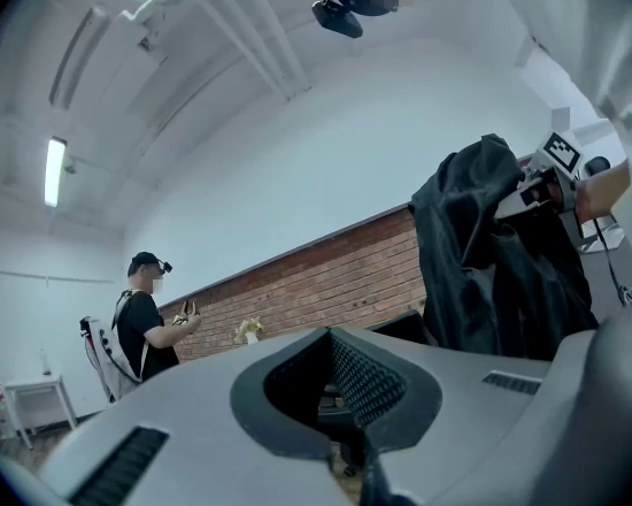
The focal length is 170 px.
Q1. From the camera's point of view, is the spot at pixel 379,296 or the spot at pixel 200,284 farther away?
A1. The spot at pixel 200,284

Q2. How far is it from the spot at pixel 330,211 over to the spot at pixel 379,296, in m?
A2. 0.61 m

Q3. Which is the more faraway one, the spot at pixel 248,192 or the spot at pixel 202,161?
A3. The spot at pixel 202,161

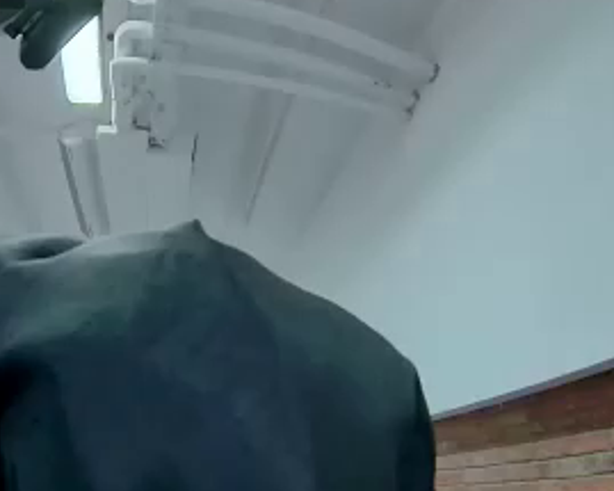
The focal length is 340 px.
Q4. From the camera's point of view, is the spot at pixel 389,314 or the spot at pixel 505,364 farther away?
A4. The spot at pixel 389,314

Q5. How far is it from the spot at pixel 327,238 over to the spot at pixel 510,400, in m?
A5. 1.63 m

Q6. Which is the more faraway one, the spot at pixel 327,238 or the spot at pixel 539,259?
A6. The spot at pixel 327,238

